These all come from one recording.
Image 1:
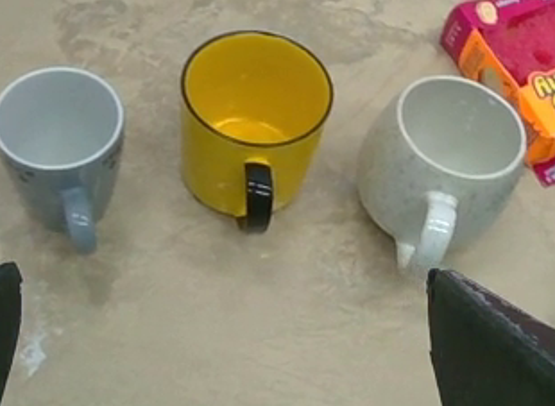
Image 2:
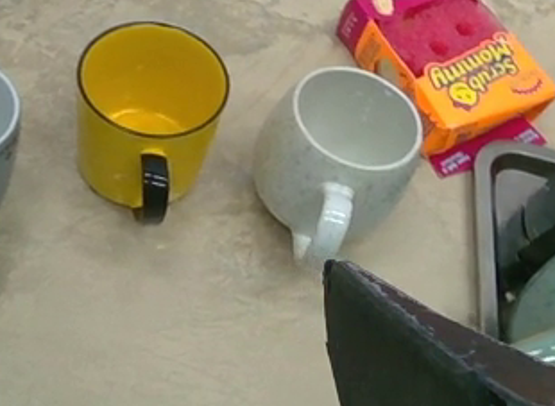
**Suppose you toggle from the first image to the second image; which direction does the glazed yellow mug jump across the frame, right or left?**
Left.

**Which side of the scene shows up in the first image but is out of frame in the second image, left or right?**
Left.

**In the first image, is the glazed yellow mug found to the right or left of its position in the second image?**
Right.

